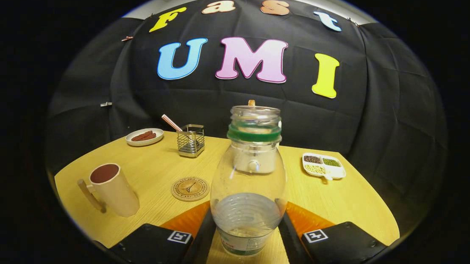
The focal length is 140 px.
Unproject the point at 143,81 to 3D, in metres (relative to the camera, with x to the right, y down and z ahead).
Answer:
(-0.661, -0.430, 0.768)

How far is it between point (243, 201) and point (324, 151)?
62.2cm

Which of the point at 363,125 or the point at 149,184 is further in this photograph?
the point at 363,125

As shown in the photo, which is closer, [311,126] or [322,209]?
[322,209]

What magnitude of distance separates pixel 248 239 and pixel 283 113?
66.7 centimetres

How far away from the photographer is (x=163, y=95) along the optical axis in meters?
0.765

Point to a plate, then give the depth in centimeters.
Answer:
(144, 137), 58.4 centimeters

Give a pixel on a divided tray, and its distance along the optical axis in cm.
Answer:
[324, 165], 37.8 cm

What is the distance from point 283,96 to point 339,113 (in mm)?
339

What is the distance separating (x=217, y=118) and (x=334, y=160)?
0.598 metres

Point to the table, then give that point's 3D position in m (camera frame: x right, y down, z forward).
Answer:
[345, 203], at (0.265, 0.190, 0.209)

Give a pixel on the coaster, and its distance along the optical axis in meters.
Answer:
[190,188], 0.274 meters

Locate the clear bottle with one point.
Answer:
[248,186]

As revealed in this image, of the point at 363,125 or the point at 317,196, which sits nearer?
the point at 317,196

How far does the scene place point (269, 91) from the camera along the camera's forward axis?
65.2 centimetres

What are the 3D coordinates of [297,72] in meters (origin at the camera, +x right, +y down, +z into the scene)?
(0.309, -0.359, 0.598)

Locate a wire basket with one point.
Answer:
(190,140)

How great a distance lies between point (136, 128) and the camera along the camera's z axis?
35.11 inches

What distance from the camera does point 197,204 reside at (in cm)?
23.2

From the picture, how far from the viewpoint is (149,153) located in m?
0.449

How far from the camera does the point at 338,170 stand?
0.344 meters

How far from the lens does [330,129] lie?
0.634 metres

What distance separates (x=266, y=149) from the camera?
0.084 meters
